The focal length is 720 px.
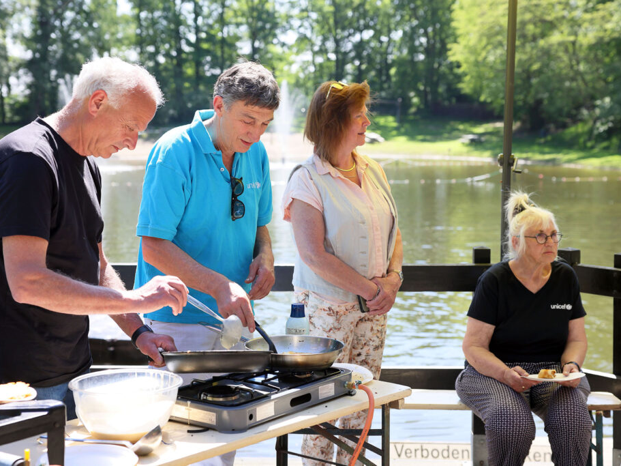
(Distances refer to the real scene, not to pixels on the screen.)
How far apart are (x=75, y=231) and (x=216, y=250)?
503 millimetres

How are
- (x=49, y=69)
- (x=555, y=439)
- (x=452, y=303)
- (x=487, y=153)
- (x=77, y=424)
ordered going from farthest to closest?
(x=49, y=69)
(x=487, y=153)
(x=452, y=303)
(x=555, y=439)
(x=77, y=424)

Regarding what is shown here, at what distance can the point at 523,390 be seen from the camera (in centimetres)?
249

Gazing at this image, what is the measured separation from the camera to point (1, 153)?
1424mm

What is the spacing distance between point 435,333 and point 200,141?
4.56 m

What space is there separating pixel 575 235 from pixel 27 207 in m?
11.9

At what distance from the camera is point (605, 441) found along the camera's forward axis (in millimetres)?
3318

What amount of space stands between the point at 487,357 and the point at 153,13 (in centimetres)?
4032

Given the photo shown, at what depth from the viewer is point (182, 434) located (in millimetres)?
1423

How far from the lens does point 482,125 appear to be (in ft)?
115

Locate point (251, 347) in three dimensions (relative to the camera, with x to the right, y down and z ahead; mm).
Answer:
(-142, 274, 1720)

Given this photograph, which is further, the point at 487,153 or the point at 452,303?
the point at 487,153

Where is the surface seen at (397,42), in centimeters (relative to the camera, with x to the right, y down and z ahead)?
(494, -1085, 4113)

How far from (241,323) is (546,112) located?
33.9m

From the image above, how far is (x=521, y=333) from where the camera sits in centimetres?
259

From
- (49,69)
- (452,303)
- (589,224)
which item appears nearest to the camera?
(452,303)

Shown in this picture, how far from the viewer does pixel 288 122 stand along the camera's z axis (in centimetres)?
2947

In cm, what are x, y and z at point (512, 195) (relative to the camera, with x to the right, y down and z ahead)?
(81, -15, 292)

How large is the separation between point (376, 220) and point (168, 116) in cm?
3168

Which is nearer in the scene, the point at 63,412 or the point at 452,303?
the point at 63,412

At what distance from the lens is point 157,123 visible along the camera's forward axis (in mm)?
31691

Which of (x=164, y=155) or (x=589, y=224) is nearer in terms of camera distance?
(x=164, y=155)

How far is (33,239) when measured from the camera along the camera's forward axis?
1406 millimetres
